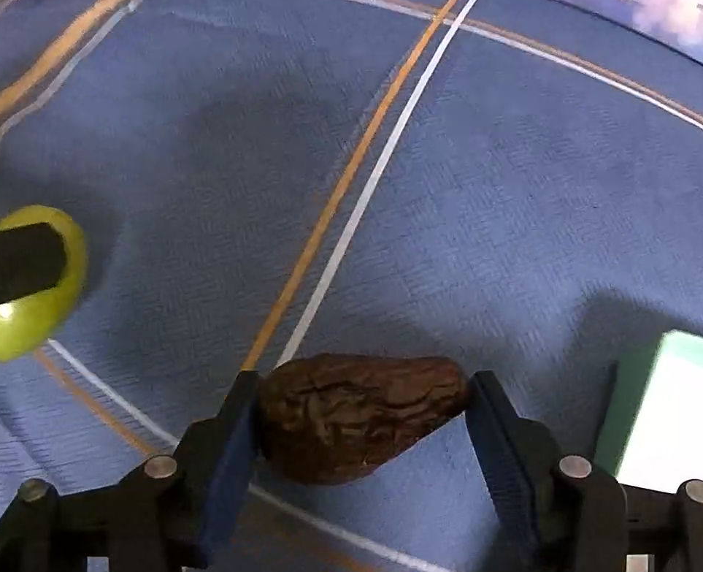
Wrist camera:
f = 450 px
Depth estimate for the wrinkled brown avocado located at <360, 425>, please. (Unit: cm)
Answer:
Close to 10.1 cm.
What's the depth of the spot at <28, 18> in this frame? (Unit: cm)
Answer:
25.3 cm or so.
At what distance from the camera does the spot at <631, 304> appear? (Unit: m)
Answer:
I'd estimate 0.137 m.
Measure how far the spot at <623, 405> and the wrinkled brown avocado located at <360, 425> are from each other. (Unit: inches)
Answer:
They're about 3.1 in apart.
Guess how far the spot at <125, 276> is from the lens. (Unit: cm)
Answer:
15.2 cm from the camera.
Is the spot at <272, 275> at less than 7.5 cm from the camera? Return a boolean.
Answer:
False
